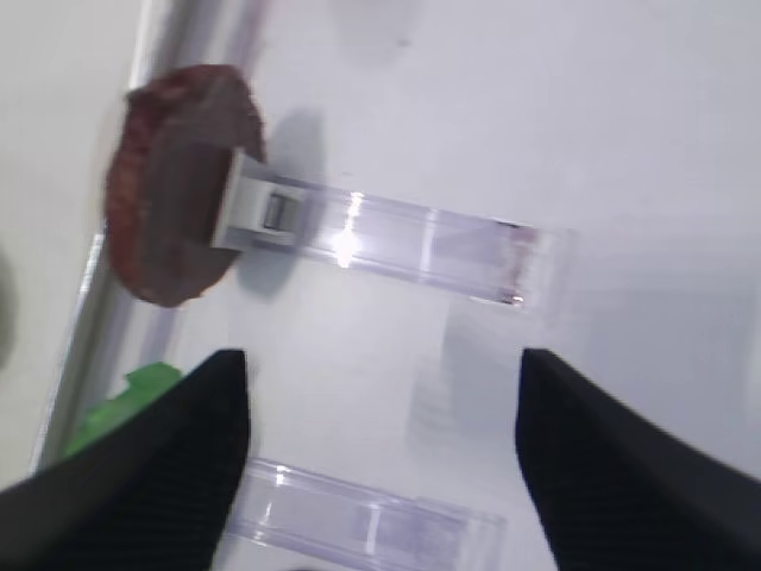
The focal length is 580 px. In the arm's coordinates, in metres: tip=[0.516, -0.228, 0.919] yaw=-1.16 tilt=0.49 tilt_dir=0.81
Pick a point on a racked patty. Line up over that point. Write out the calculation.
Racked patty: pixel (168, 184)
Going straight down, the gripper lands at: (442, 346)
Offset right in the picture ≈ -0.081 m
Offset up in the picture ≈ 0.057 m
Picture right, in the arm's axes = (cos(yaw), sin(yaw)) = (cos(-1.16), sin(-1.16)) = (0.399, -0.917)
Picture up, in the arm's axes = (-sin(yaw), cos(yaw)) = (0.917, 0.399)
Move = offset right × picture right + offset up × picture up = -0.081 × (0.399, -0.917) + 0.057 × (0.917, 0.399) = (0.020, 0.097) m
Target = tip + move = (0.516, -0.228) + (0.020, 0.097) = (0.536, -0.131) m
Distance to move = √(0.020² + 0.097²) = 0.099 m
Lined up already (within 0.02 m)? 0.099 ≥ 0.02, so no
